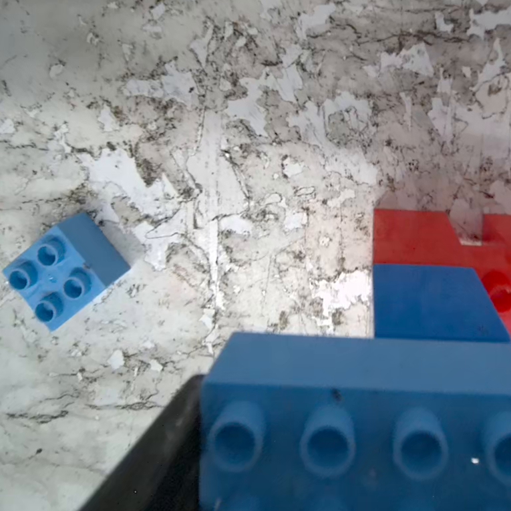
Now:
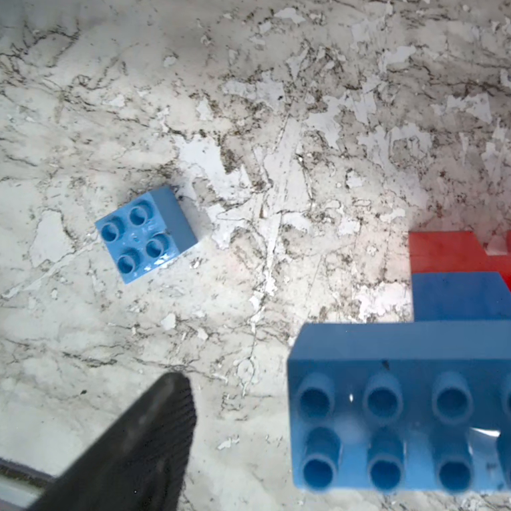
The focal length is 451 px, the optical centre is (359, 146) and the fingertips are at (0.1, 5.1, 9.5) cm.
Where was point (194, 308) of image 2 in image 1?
[141, 340]
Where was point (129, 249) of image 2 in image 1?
[48, 293]
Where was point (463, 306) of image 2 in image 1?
[431, 310]
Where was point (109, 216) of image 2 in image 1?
[17, 261]
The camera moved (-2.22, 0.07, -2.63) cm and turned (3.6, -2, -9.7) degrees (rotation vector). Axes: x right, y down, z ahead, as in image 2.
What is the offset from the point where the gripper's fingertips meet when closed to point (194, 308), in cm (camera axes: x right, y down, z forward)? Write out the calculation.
In image 1: (141, 340)
Lens distortion: small
With the camera's turn undone = (141, 340) rotated by (-3.6, 2, 9.7) degrees = (123, 332)
Disparity in x = 123 - 194 = -71 px
Pixels from centre = 123 - 359 = -236 px
Depth = (focal length × move right - pixels from centre × move ahead) / disparity = (451 × (-2.22) - (-236) × (-2.63)) / (-71) = (-1001.22 - 620.68) / (-71) = -1621.9 / (-71) = 22.8 cm
Right of the camera ≈ -8.4 cm
Down from the camera ≈ 7.7 cm
From the fingertips = (right, down, depth) - fingertips = (-8.4, 7.7, 22.8) - (0.1, 5.1, 9.5) = (-8.5, 2.6, 13.3) cm
Would the fingertips close on that exact spot? no
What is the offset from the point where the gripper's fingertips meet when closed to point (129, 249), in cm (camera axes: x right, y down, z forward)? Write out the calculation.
In image 1: (48, 293)
Lens distortion: small
With the camera's turn undone = (48, 293) rotated by (-3.6, 2, 9.7) degrees = (43, 267)
Disparity in x = 43 - 129 = -86 px
Pixels from centre = 43 - 359 = -316 px
Depth = (focal length × move right - pixels from centre × move ahead) / disparity = (451 × (-2.22) - (-316) × (-2.63)) / (-86) = (-1001.22 - 831.08) / (-86) = -1832.3 / (-86) = 21.3 cm
Right of the camera ≈ -10.9 cm
Down from the camera ≈ 4.5 cm
From the fingertips = (right, down, depth) - fingertips = (-10.9, 4.5, 21.3) - (0.1, 5.1, 9.5) = (-11.0, -0.6, 11.8) cm
Would the fingertips close on that exact spot? no
